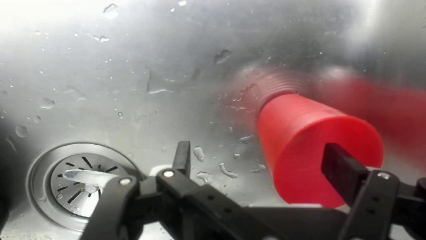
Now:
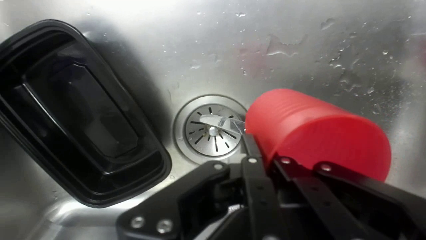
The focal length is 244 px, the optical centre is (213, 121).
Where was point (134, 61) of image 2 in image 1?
out of view
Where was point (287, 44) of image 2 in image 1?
[173, 81]
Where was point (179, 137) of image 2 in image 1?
[41, 197]
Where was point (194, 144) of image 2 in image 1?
[67, 204]
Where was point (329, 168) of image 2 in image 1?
on the gripper
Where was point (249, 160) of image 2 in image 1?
on the gripper
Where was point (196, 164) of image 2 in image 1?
[69, 230]
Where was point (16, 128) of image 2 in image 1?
out of view
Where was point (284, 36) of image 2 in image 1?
[167, 70]
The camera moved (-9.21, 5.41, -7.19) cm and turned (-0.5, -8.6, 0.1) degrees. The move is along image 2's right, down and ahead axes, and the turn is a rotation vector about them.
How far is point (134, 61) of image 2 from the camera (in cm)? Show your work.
Same point in image 1: out of view, so can't triangulate
Depth ≈ 31.1 cm
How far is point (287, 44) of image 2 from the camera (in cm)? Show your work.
Same point in image 1: (173, 81)
Lens distortion: small
Corrected for the turn = (173, 81) rotated by (0.5, 8.6, -0.1) degrees = (210, 79)
Shift in x = 210 - 287 = -77 px
Pixels from centre = 210 - 213 = -3 px
Depth = (focal length * move right - pixels from centre * move ahead) / shift = (244 * (-9.21) - (-3) * (-7.19)) / (-77) = (-2247.24 - 21.57) / (-77) = -2268.81 / (-77) = 29.5 cm
